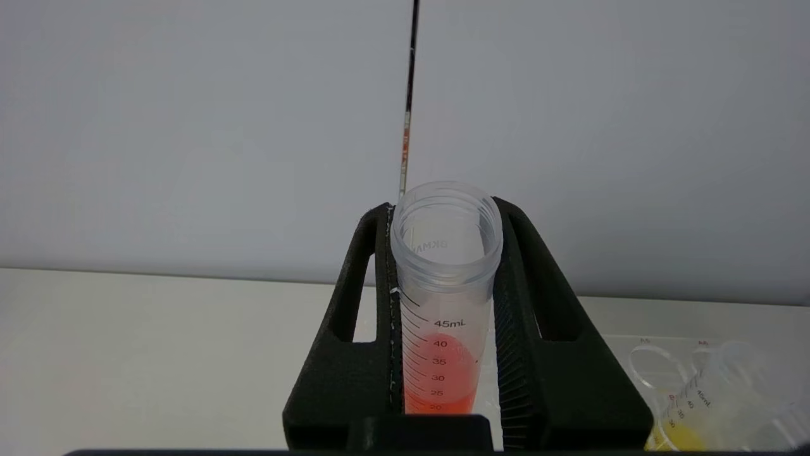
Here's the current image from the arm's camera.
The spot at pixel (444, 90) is 17.3cm above the table.
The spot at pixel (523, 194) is 9.6cm above the table.
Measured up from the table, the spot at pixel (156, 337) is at 0.0cm.
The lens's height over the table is 26.6cm.
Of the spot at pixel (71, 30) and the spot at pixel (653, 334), the spot at pixel (71, 30) is higher.
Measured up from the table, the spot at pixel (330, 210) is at 7.3cm.
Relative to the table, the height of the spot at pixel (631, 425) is 20.4cm.
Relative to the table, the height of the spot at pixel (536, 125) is 15.3cm.
